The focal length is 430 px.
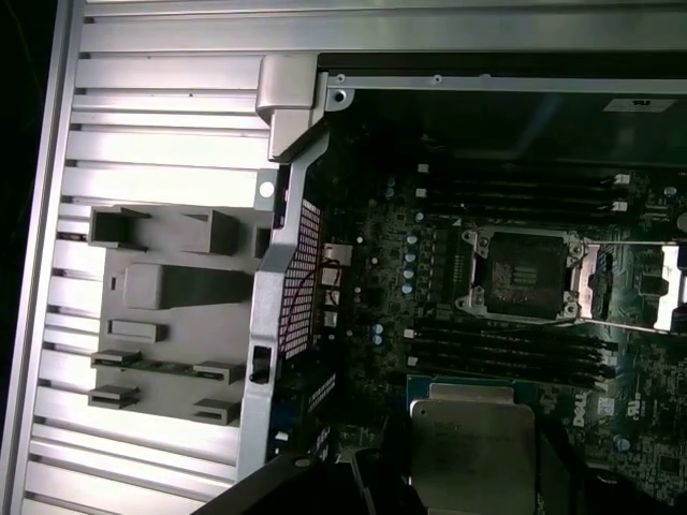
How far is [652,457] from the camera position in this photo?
283 mm

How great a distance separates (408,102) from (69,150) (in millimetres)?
345

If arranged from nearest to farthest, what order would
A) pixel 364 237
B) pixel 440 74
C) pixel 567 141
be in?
pixel 440 74 → pixel 567 141 → pixel 364 237

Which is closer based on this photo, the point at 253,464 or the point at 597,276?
the point at 253,464

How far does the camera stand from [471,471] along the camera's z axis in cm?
15.0

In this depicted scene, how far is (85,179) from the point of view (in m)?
0.394

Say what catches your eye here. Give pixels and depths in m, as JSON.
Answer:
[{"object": "cpu", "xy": [473, 449], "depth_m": 0.152}]

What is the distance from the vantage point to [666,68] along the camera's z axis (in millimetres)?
188

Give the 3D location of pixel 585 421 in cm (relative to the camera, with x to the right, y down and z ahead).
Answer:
(16.9, 10.8, 29.2)

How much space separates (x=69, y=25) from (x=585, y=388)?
551 millimetres

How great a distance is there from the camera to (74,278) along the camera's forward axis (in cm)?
39.1

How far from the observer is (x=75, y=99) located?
0.402 m

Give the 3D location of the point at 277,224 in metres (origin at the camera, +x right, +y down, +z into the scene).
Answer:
(-0.034, -0.022, 0.227)

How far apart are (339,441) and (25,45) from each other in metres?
1.193

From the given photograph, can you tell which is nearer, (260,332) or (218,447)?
(260,332)

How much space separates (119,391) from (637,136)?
0.421 m

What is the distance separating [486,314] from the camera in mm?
309

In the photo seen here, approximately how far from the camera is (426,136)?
28.8cm
